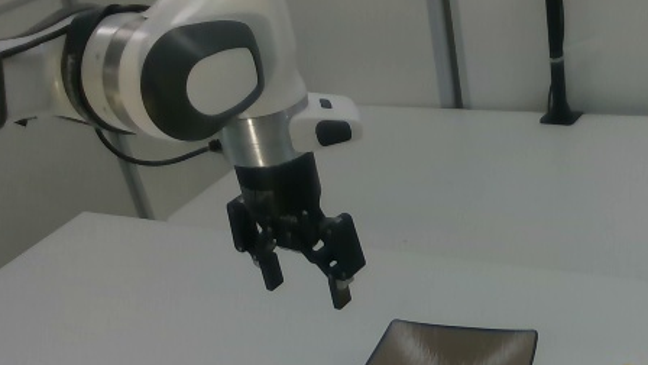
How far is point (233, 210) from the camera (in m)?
0.886
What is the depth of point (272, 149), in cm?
78.1
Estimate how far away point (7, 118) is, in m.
0.681
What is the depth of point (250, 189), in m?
0.814
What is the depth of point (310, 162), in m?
0.823
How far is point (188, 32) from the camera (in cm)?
67.1
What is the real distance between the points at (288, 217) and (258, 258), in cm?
8.3
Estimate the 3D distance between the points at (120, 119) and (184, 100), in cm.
6.6
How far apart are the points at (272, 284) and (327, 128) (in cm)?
21.3
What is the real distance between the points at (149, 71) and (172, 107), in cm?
3.1
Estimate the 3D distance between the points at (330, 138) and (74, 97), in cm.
21.6
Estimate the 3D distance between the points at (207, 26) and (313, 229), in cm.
22.3
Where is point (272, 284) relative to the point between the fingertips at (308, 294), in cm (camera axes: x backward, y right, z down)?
-1.5, -4.1, -1.1
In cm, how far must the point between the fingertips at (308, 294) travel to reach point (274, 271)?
4.7
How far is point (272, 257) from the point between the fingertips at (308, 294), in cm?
5.6
